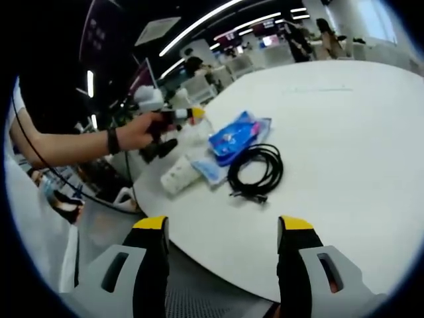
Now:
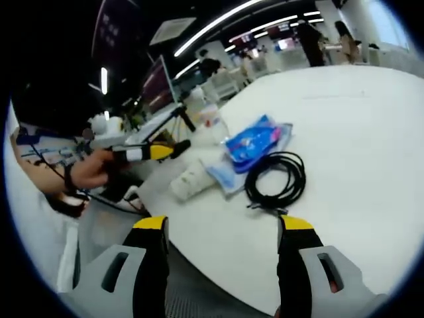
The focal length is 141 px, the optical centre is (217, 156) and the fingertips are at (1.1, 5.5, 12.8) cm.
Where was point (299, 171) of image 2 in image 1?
[276, 160]
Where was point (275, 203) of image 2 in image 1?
[256, 190]
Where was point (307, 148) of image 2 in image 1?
[286, 139]
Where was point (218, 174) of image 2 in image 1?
[203, 168]
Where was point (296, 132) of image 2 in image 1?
[275, 125]
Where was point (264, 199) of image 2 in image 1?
[245, 188]
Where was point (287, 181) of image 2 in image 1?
[266, 170]
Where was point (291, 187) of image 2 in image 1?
[269, 175]
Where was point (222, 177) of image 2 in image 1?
[207, 170]
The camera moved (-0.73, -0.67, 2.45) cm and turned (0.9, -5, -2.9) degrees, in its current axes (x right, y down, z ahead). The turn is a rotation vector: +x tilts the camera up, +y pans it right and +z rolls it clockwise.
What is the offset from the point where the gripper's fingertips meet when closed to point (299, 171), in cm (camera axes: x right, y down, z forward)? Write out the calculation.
Match in image 1: (276, 160)
Lens distortion: too large to triangulate
Depth by eye ≈ 19.7 cm
Right of the camera ≈ 13.0 cm
Down from the camera ≈ 2.4 cm
From the fingertips = (right, down, depth) - fingertips = (13.0, 2.4, 19.7) - (1.1, 5.5, 12.8) = (11.9, -3.1, 6.9) cm
Is that point where the fingertips would close? no
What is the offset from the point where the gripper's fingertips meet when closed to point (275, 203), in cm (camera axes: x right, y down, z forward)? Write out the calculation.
Match in image 1: (256, 190)
Lens distortion: small
Without the rotation = (256, 190) rotated by (-0.9, 5, 2.9) degrees = (268, 196)
Disparity in x = 268 - 275 = -7 px, too small to triangulate
Depth by eye ≈ 18.1 cm
Right of the camera ≈ 8.4 cm
Down from the camera ≈ 6.7 cm
From the fingertips = (right, down, depth) - fingertips = (8.4, 6.7, 18.1) - (1.1, 5.5, 12.8) = (7.3, 1.2, 5.3) cm
Is that point where the fingertips would close? no
